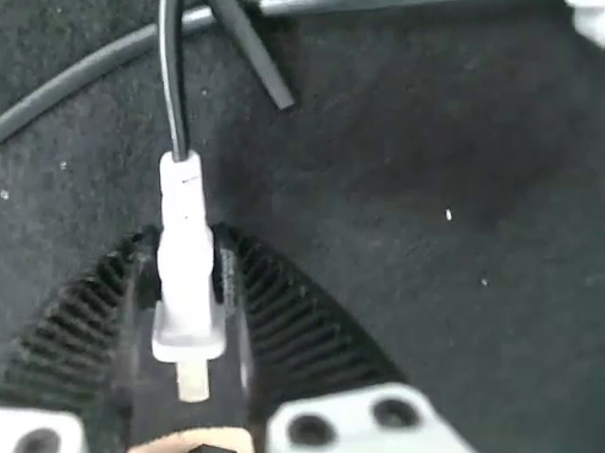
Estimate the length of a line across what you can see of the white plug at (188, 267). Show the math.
Real size ≈ 5.5 cm
Endpoints: (188, 158), (188, 401)
Size in pixels = 401 - 158 = 243 px
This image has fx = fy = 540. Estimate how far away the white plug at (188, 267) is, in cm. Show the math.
Depth = focal length · real size / size in pixels = 540 · 5.5 / 243 = 12.2 cm
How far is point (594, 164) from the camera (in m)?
0.124
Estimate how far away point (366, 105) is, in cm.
12.0
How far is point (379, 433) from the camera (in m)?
0.075
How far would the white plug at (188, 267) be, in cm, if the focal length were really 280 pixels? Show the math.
Depth = focal length · real size / size in pixels = 280 · 5.5 / 243 = 6.3 cm
